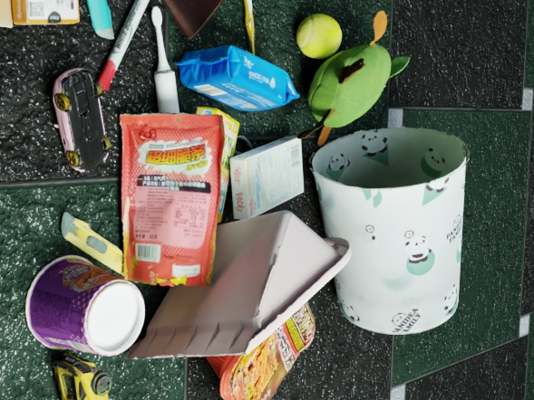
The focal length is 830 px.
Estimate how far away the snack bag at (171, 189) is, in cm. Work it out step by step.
Opposite edges: (171, 114), (171, 286)
Actual span ~ 20.8 cm
Span in pixels = 286 - 114 = 172 px
Depth = focal length * actual span / span in pixels = 830 * 20.8 / 172 = 100.4 cm
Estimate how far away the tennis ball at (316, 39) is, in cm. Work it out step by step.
Opposite edges: (295, 36), (342, 36)
Actual span ~ 6.8 cm
Span in pixels = 342 - 295 = 47 px
Depth = focal length * actual span / span in pixels = 830 * 6.8 / 47 = 120.1 cm
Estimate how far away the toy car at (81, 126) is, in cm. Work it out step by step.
Opposite edges: (67, 70), (91, 170)
Actual span ~ 11.7 cm
Span in pixels = sqrt((91 - 67)**2 + (170 - 70)**2) = 103 px
Depth = focal length * actual span / span in pixels = 830 * 11.7 / 103 = 94.3 cm
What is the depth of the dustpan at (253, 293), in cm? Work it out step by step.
Opposite edges: (130, 359), (287, 211)
Actual span ~ 27.0 cm
Span in pixels = sqrt((287 - 130)**2 + (359 - 211)**2) = 216 px
Depth = focal length * actual span / span in pixels = 830 * 27.0 / 216 = 103.8 cm
